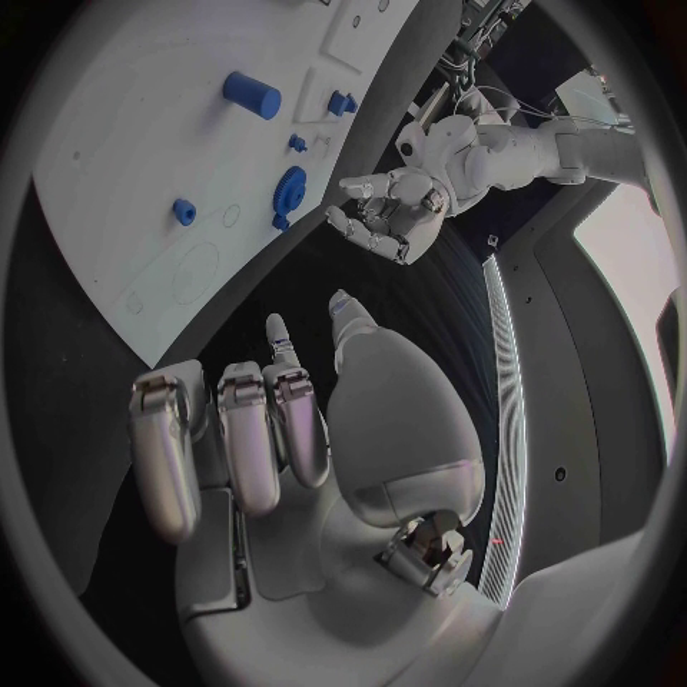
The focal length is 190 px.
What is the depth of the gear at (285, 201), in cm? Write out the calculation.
Actual size: about 7.6 cm
Edges: (273, 225), (302, 169)
Size in the image = sqrt((302 - 273)^2 + (225 - 169)^2) = 63 px
Distance = focal length * actual size / size in the image = 190 * 7.6 / 63 = 22.9 cm
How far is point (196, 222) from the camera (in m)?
0.126
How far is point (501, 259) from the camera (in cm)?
214.7
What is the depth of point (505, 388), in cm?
129.7
